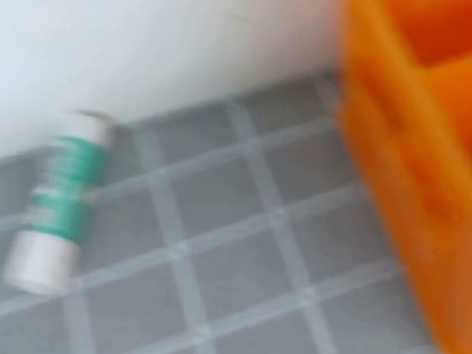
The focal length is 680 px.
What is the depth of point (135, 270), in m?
0.345
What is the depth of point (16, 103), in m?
0.351
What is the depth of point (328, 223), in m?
0.359
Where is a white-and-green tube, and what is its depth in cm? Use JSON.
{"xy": [41, 263], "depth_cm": 34.8}
